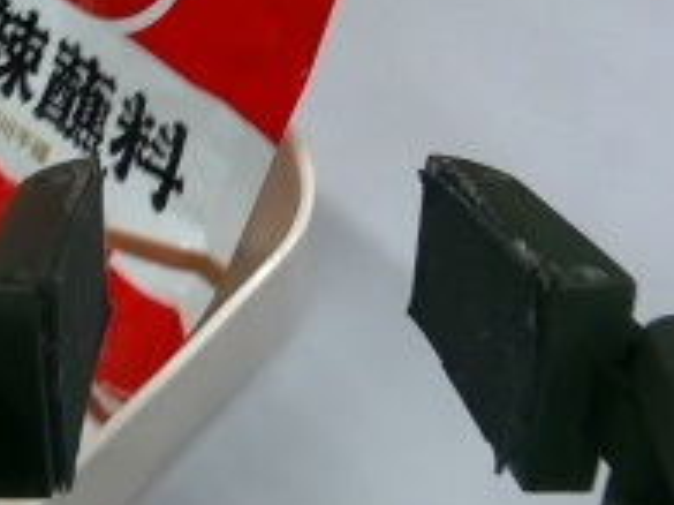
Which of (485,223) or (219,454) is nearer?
(485,223)

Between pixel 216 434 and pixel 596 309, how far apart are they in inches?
6.92

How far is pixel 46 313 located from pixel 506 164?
212 millimetres

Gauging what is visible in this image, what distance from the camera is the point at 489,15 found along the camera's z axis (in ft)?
0.940

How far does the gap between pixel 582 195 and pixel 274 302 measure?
0.112 m

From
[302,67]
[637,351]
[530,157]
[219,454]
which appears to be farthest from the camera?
[530,157]

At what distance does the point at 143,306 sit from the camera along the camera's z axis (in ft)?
0.643

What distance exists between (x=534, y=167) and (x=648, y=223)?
38mm

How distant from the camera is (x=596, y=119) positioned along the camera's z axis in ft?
0.878

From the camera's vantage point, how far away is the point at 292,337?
24.5 cm

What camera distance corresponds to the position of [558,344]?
0.081 metres

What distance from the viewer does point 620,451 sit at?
3.18 inches

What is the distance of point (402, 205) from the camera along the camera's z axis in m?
0.261

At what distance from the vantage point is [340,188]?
10.41 inches

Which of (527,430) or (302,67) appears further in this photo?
(302,67)

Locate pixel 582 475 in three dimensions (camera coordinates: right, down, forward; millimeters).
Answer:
(26, 24, 87)

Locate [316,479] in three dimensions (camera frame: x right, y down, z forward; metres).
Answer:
(-0.007, 0.067, 0.229)

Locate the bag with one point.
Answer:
(136, 5)
